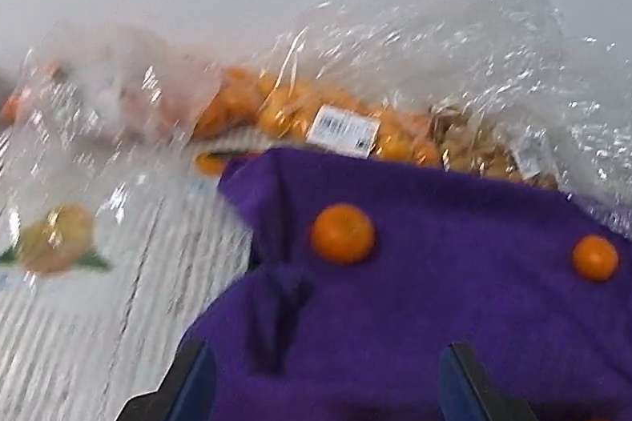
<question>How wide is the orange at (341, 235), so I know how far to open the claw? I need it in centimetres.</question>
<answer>Something like 4.3 centimetres.</answer>
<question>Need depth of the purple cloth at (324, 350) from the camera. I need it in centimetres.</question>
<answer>The camera is 27.9 centimetres from the purple cloth at (324, 350).</answer>
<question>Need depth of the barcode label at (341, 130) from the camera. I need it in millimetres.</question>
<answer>It's roughly 431 millimetres from the lens.</answer>
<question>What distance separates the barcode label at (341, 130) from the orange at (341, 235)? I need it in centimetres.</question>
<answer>Best guess: 14.5 centimetres.</answer>
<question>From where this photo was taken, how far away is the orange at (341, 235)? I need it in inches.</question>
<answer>It's about 12.5 inches away.</answer>
